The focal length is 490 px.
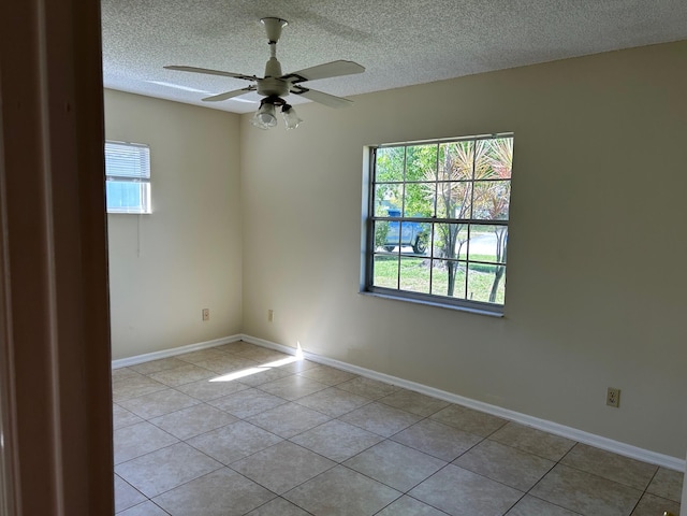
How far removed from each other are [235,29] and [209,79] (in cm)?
110

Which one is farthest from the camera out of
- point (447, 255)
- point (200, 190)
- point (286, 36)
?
point (200, 190)

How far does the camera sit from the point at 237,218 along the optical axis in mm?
5363

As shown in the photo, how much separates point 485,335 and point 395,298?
831 mm

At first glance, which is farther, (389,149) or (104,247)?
(389,149)

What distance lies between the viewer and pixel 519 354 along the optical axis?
3463 millimetres

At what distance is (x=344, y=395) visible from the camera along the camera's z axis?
12.9 ft

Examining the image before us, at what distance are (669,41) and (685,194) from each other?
34.0 inches

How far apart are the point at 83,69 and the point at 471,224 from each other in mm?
3461

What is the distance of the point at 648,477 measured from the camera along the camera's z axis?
279 cm

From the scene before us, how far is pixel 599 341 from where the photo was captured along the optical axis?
3.12 meters

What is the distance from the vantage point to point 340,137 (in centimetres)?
438

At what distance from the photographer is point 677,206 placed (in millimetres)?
2797

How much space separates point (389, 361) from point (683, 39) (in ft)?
9.74

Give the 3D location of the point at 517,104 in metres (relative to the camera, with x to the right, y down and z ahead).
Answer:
(1.20, -1.05, 3.38)

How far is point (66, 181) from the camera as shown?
0.47 meters

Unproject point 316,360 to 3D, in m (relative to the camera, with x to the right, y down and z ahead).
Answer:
(-0.27, 0.99, 4.77)

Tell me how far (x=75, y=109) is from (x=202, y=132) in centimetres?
474

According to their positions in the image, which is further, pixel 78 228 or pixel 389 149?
pixel 389 149

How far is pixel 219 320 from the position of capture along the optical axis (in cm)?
532

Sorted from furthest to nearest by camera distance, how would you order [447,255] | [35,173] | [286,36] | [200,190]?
[200,190], [447,255], [286,36], [35,173]

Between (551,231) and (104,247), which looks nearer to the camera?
(104,247)

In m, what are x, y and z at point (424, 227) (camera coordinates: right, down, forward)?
(0.66, -0.25, 4.02)
